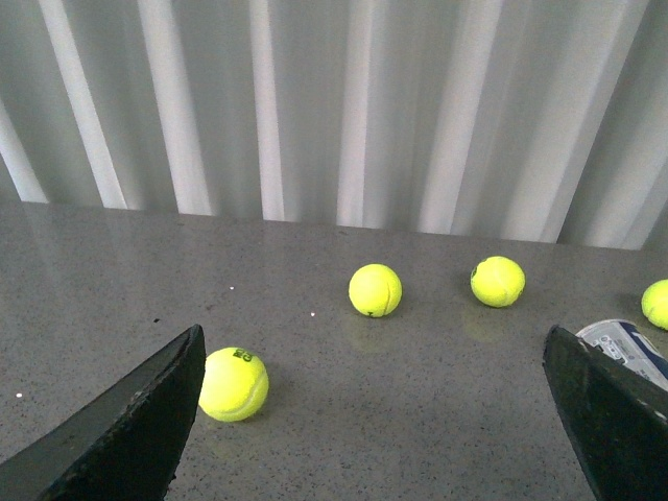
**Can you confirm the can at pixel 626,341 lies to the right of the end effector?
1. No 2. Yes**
2.

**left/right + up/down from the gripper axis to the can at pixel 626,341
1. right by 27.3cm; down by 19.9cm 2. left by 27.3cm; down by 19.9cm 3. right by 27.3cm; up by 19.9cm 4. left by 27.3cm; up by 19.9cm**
1.

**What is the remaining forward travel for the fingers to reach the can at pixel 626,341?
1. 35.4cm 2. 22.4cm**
2.

